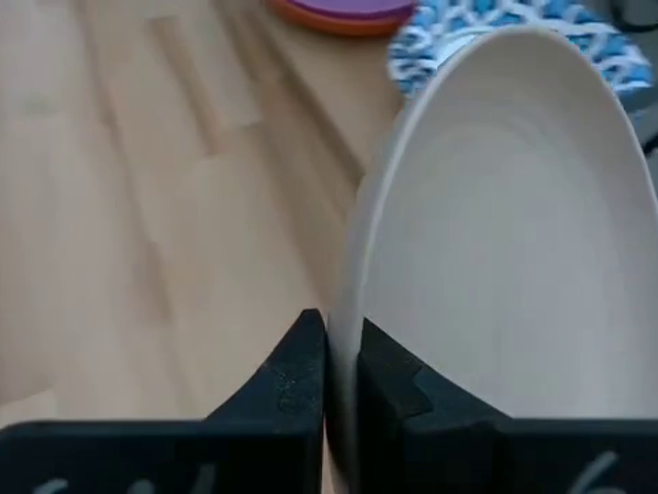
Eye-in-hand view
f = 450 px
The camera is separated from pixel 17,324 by 31 centimeters.
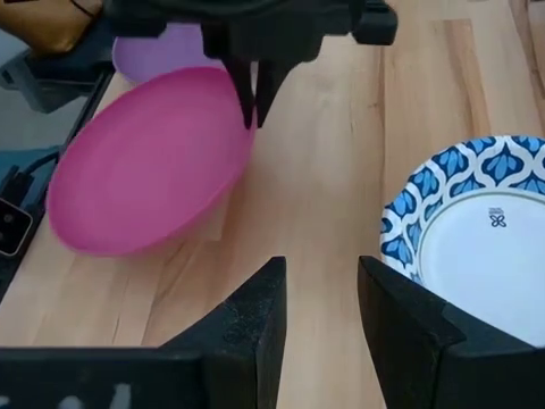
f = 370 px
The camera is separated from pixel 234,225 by 33 centimeters.
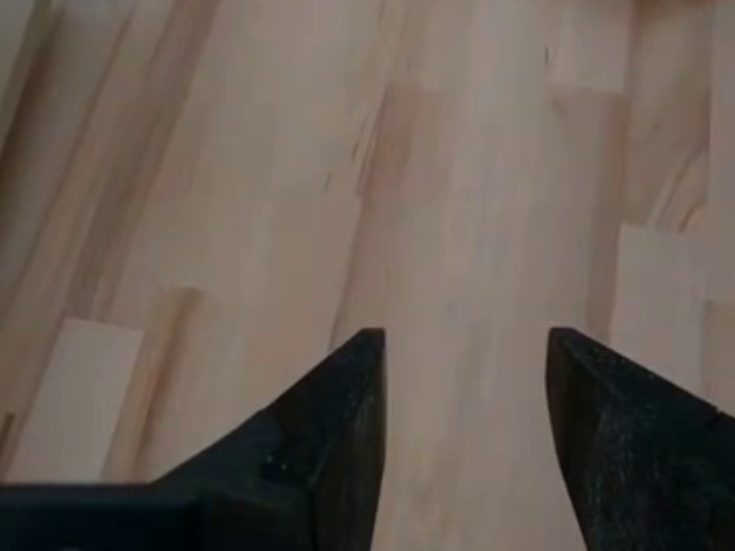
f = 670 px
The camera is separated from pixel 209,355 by 34 centimeters.
